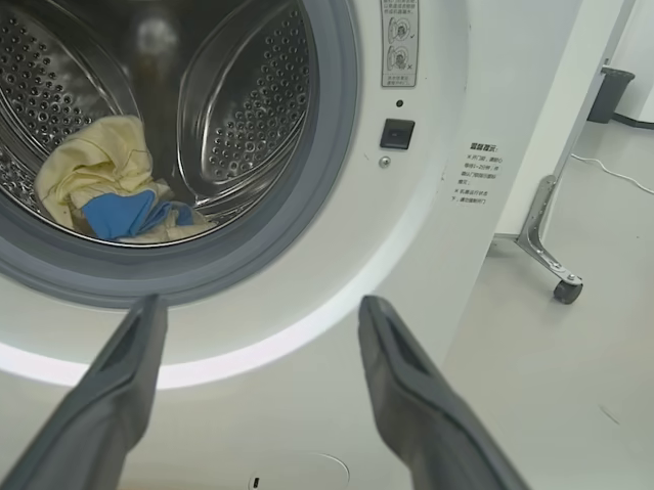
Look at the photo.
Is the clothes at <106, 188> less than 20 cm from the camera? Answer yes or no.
No.
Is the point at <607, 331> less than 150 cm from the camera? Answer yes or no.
Yes.
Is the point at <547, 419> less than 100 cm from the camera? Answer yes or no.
Yes.
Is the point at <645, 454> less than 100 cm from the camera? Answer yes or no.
Yes.
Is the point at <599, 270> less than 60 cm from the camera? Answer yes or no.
No.
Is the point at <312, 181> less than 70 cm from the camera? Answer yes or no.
Yes.
